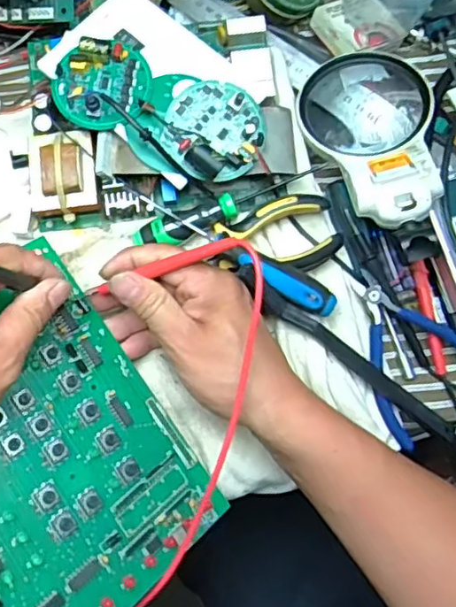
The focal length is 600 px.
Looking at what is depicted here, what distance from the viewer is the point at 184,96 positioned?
41.7 centimetres

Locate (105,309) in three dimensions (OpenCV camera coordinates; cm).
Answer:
(-8.3, 0.3, 40.4)

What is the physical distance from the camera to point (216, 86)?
418 millimetres

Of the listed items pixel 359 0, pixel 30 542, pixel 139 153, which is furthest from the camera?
pixel 359 0

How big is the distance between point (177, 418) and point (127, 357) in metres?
0.055

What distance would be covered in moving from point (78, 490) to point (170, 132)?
0.792 ft

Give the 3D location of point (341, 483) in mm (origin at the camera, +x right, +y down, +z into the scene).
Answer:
(65, 104, 373)

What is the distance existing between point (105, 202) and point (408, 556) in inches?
11.53

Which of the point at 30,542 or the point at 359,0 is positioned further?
the point at 359,0

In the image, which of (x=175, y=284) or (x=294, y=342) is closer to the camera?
(x=175, y=284)

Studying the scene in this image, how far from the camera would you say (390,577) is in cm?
37.9

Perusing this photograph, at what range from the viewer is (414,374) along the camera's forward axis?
1.499 feet

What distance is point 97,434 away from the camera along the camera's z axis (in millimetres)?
380

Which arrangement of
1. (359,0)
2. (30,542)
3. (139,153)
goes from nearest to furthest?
1. (30,542)
2. (139,153)
3. (359,0)

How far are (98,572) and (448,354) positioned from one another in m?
0.282

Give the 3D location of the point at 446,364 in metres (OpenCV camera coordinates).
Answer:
(0.159, 0.043, 0.465)

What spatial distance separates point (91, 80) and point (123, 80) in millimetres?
23

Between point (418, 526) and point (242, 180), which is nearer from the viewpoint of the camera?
point (418, 526)

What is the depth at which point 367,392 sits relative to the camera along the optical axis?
434 millimetres

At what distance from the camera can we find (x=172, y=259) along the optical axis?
1.230 feet

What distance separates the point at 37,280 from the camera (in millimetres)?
334

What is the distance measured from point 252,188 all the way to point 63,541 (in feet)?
0.881

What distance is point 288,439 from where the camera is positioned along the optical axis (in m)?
0.370
